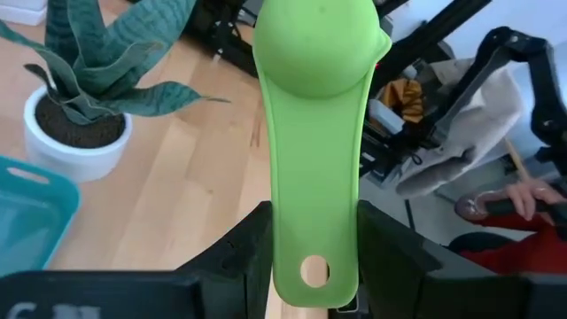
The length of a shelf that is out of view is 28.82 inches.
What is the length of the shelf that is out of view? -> The shelf is 28.82 inches long.
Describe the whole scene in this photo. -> A gripper's view looks over a light wooden surface with a potted plant and a teal plastic item at the left. A bright green, flat-handled utensil is in the middle of the view. On the right, black mechanical arms, some fabric and a person's hand with a red sleeve can be seen in the background.
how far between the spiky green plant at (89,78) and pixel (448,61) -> They're about 1708 millimeters apart.
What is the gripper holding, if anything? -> It is holding a bright green utensil with a hole in the end of its handle.
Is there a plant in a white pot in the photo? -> Yes, there is a plant in a white pot.
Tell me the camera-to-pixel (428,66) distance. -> I'd say 1611 millimeters.
